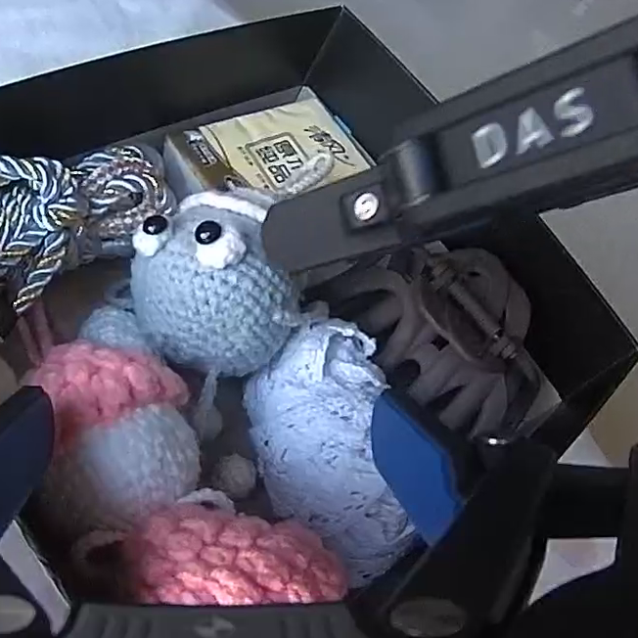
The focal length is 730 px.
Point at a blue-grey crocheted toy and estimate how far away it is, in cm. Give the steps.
Location: (205, 302)
Endpoints: (134, 236), (279, 350)
Size in pixels = √((279 - 134)² + (350 - 236)²) = 184 px
Physical size ≈ 5.3 cm
Depth = focal length · physical size / size in pixels = 730 · 5.3 / 184 = 21.0 cm
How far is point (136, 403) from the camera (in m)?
0.17
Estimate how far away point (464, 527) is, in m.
0.07
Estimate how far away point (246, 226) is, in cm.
20.4
